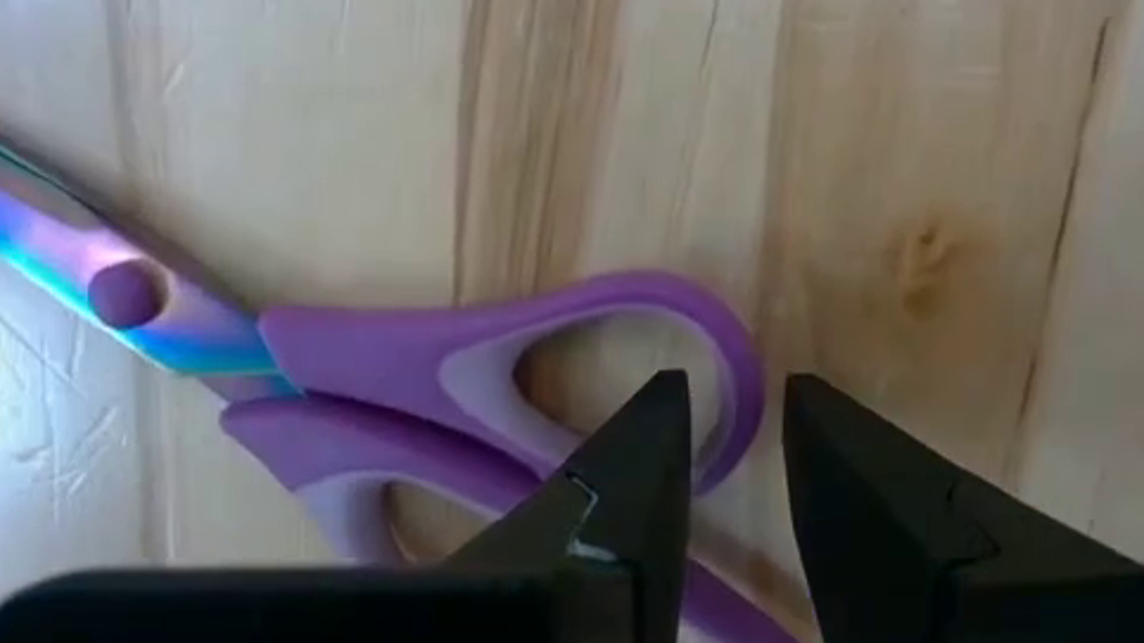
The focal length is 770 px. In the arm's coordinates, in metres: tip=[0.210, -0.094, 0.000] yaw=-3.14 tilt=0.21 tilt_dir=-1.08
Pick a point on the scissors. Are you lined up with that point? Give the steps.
Scissors: at (371, 395)
Where the gripper would land: (737, 404)
Gap right in the image: about -0.049 m
Gap up in the image: about 0.003 m
Image right, in the arm's axes = (cos(yaw), sin(yaw)) = (cos(-3.14), sin(-3.14)) = (-1.000, -0.002)
Image up, in the arm's axes = (-sin(yaw), cos(yaw)) = (0.002, -1.000)
Move = gap right * image right + gap up * image up = -0.049 * (-1.000, -0.002) + 0.003 * (0.002, -1.000) = (0.049, -0.003) m
Goal = tip + move = (0.210, -0.094) + (0.049, -0.003) = (0.259, -0.097) m
Distance to move = sqrt(0.049^2 + (-0.003)^2) = 0.049 m
Lined up (within 0.02 m)? 0.049 >= 0.02, so no
